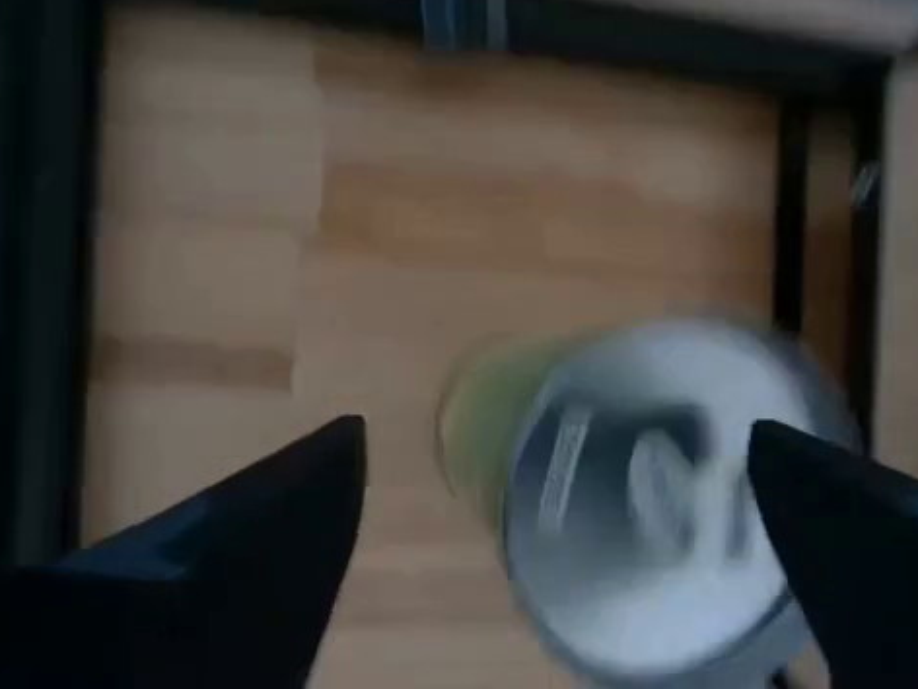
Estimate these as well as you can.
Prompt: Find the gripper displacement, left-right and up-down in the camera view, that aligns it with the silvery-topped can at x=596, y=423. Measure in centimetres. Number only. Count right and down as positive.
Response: 0.5, -0.4

